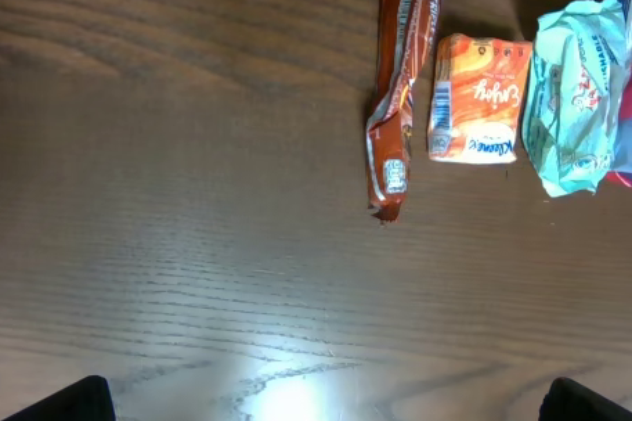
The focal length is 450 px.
How wide is the orange packet at x=480, y=63, for grasping purposes?

5.2 cm

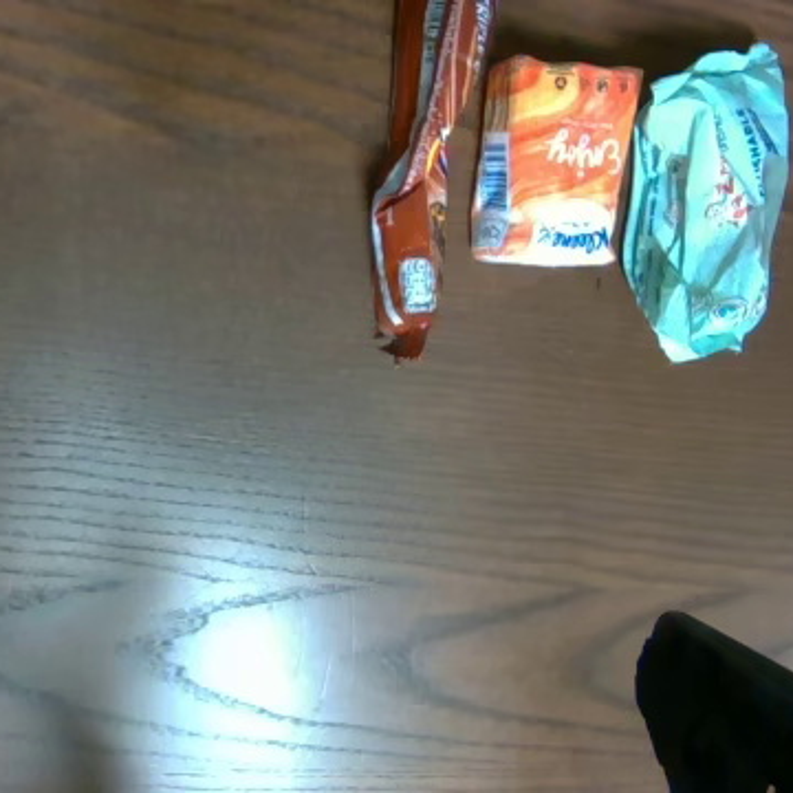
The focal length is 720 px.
How wide is the packet at x=558, y=117, for grasping purposes?

5.3 cm

